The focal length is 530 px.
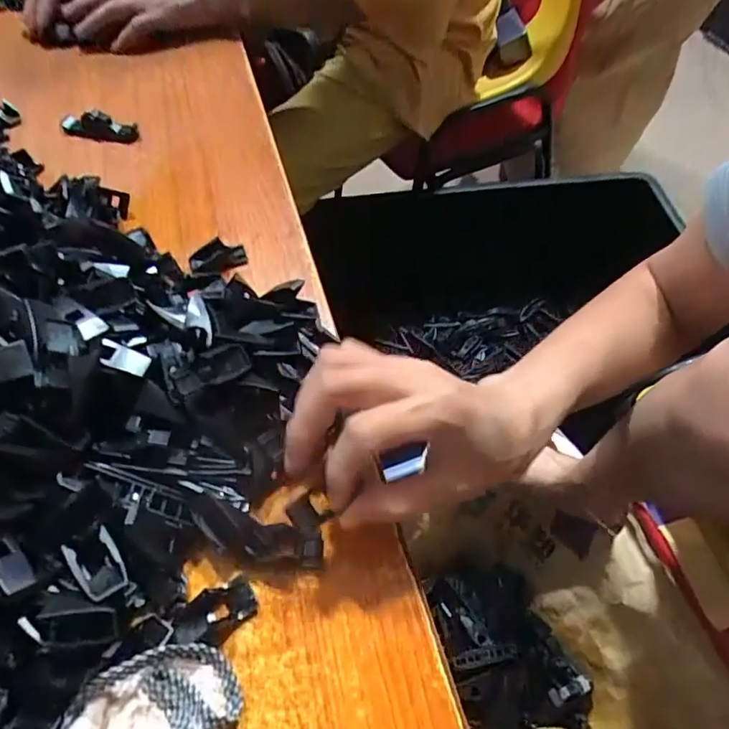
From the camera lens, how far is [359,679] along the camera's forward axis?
0.784 ft

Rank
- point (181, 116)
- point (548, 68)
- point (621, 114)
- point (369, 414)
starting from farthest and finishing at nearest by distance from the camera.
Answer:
point (621, 114)
point (548, 68)
point (181, 116)
point (369, 414)

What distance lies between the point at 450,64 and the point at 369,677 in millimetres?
770

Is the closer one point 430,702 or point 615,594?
point 430,702

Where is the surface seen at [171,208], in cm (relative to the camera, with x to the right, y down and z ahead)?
(-16.4, -13.3, 45.2)

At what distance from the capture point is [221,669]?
0.787ft

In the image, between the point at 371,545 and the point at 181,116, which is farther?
the point at 181,116

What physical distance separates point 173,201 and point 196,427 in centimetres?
25.8

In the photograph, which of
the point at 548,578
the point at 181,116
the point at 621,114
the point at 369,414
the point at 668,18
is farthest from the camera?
the point at 621,114

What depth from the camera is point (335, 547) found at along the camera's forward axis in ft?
0.89

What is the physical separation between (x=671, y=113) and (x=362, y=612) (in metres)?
1.54

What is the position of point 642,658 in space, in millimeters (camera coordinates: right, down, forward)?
(273, 288, 522)

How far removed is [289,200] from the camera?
0.43 m

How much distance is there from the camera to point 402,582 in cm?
26.2

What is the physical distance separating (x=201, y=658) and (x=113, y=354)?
0.508ft

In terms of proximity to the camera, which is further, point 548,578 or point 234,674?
point 548,578

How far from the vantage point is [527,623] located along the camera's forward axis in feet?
2.06

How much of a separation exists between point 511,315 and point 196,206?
29.04 inches

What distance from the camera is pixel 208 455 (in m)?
0.28

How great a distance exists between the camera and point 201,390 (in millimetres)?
279

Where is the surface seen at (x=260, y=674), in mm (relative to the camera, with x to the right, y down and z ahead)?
(-48, 141, 243)

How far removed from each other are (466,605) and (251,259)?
0.49 meters

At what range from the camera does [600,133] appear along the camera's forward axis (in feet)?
4.21
